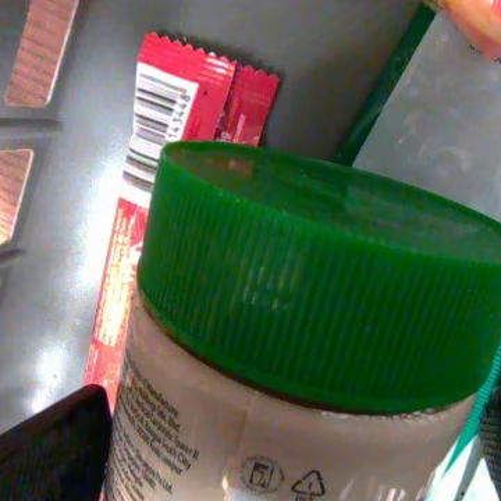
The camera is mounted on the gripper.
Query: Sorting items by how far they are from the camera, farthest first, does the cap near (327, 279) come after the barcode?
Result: yes
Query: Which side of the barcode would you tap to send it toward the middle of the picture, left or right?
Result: left
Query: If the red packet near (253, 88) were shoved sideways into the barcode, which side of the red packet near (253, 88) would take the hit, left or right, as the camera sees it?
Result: left
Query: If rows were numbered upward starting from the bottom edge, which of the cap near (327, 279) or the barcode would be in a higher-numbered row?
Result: the barcode
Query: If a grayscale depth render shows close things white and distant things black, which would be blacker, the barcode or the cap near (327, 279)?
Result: the barcode
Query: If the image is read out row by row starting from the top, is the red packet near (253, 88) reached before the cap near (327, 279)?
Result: yes
